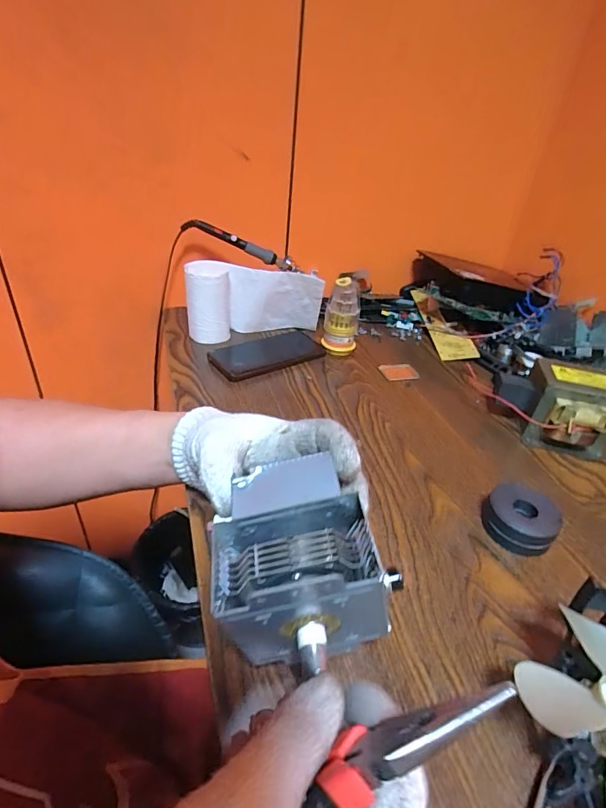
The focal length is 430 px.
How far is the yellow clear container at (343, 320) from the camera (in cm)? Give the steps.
Endpoints: (346, 276), (336, 355)
Physical size ≈ 11.8 cm
Size in pixels = √((346 − 336)² + (355 − 276)²) = 80 px
Distance = focal length × physical size ÷ size in pixels = 430 × 11.8 ÷ 80 = 63.4 cm
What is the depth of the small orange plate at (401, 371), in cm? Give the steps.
Endpoints: (381, 373), (417, 372)
Physical size ≈ 5.2 cm
Size in pixels = √((417 − 381)² + (373 − 372)²) = 36 px
Distance = focal length × physical size ÷ size in pixels = 430 × 5.2 ÷ 36 = 62.1 cm
